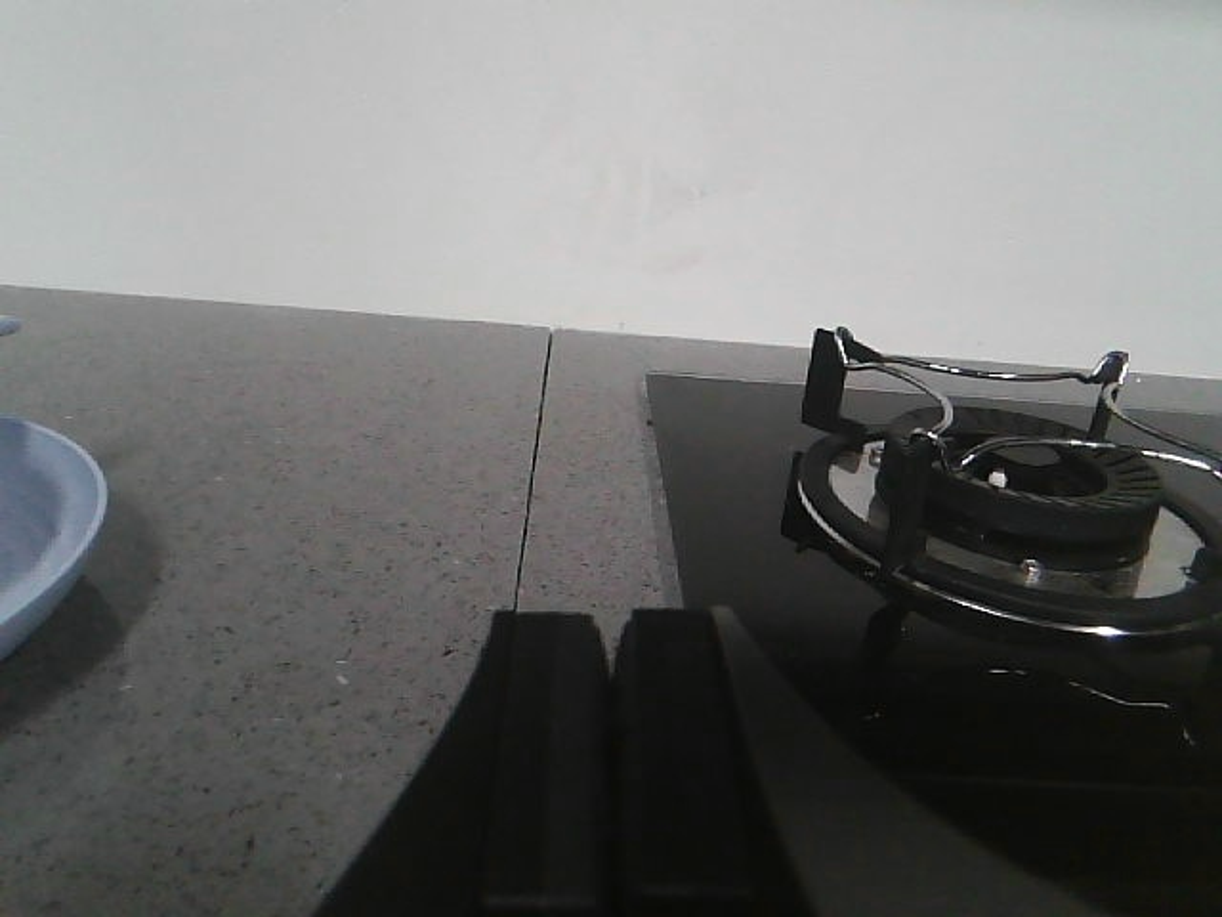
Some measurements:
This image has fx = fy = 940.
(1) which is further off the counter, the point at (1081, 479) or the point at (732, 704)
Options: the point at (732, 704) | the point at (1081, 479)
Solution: the point at (732, 704)
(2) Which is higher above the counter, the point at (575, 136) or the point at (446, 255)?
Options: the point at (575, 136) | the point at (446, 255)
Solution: the point at (575, 136)
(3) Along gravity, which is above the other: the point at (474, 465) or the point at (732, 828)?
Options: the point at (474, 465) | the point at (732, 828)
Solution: the point at (732, 828)
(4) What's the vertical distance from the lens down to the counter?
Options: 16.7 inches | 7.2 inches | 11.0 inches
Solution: 7.2 inches
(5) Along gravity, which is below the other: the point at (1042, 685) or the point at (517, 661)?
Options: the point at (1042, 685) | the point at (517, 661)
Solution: the point at (1042, 685)
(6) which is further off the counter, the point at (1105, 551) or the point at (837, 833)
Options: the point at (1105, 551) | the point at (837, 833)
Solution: the point at (837, 833)
